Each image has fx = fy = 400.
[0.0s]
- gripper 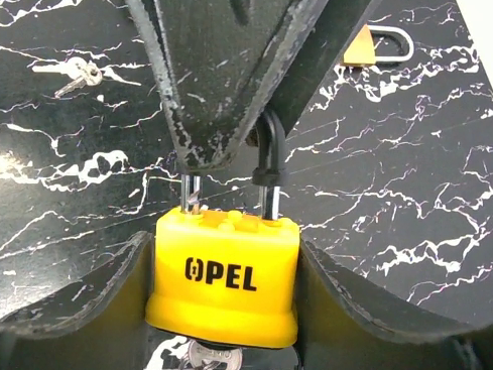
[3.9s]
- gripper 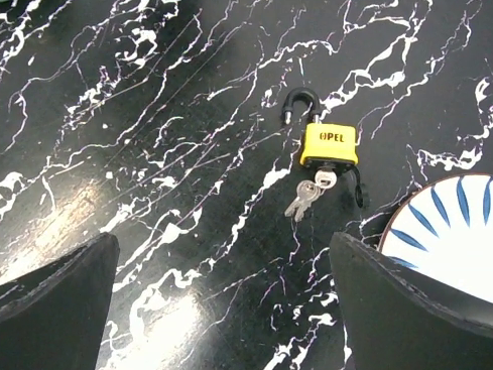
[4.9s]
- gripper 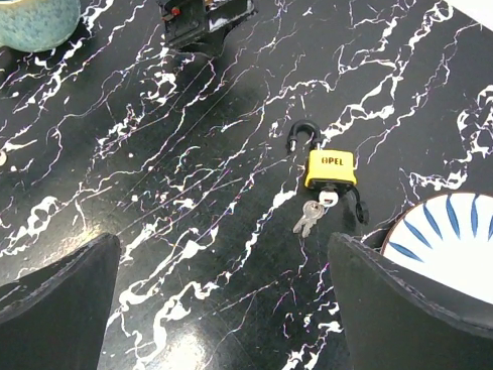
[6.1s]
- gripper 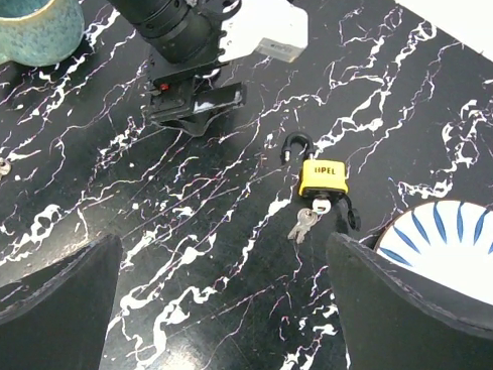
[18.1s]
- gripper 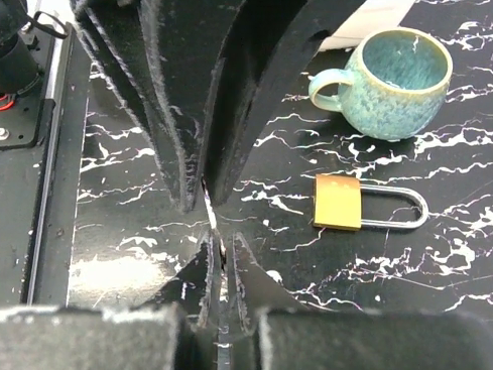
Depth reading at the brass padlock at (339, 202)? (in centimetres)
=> 39.8
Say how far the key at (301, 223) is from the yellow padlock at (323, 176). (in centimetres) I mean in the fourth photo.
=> 5.6
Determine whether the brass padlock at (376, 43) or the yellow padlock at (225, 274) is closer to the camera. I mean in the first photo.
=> yellow padlock
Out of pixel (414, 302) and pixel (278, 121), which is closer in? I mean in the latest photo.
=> pixel (414, 302)
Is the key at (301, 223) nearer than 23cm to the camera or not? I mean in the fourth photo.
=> Nope
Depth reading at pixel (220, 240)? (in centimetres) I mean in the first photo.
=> 11.6
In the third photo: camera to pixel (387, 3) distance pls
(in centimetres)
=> 50.9
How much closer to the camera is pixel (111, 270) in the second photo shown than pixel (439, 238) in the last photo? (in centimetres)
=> 25.8
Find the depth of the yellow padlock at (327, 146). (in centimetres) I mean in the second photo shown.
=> 35.8
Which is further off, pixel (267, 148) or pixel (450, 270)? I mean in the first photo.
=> pixel (450, 270)
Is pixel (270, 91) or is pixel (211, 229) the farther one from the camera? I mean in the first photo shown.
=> pixel (211, 229)
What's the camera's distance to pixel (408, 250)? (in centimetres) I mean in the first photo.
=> 44.1
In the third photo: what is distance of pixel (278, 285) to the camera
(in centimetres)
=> 39.5
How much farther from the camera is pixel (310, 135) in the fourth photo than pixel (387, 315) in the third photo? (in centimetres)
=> 37.8
